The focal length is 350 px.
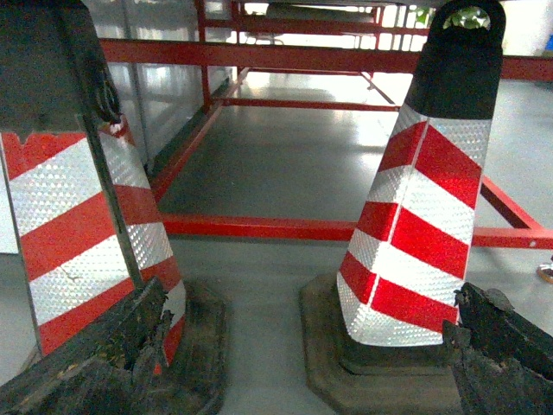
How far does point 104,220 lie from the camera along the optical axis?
1.455ft

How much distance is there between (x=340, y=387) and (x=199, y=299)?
34.3cm

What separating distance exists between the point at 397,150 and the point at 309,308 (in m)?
0.42

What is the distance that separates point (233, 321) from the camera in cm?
79.7

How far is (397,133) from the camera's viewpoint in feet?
1.81

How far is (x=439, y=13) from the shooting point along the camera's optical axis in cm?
47.0

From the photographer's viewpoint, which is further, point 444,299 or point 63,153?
point 444,299

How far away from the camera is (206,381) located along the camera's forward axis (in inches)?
24.02

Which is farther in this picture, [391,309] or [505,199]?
[505,199]

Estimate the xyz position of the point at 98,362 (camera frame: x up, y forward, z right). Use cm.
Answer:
(-3.0, 7.1, -3.8)

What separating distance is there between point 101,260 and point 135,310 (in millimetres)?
433

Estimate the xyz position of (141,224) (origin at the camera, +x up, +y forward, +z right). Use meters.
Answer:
(-0.011, 0.505, -0.207)

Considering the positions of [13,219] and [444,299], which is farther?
[444,299]

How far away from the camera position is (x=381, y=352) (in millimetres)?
653

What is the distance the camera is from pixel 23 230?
17.50 inches

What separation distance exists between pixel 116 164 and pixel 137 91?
2.863ft

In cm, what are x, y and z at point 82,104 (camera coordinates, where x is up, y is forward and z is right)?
(12.9, 39.7, -23.1)

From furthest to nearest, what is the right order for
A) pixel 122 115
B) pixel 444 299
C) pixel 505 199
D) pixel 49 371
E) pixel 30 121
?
pixel 505 199
pixel 444 299
pixel 122 115
pixel 30 121
pixel 49 371

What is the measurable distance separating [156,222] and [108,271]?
0.12 metres

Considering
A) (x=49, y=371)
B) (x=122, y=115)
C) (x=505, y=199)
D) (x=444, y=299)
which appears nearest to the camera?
(x=49, y=371)

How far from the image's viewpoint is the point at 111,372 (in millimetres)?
74

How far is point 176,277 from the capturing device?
66.2 centimetres

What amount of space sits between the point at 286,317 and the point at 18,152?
1.960 ft
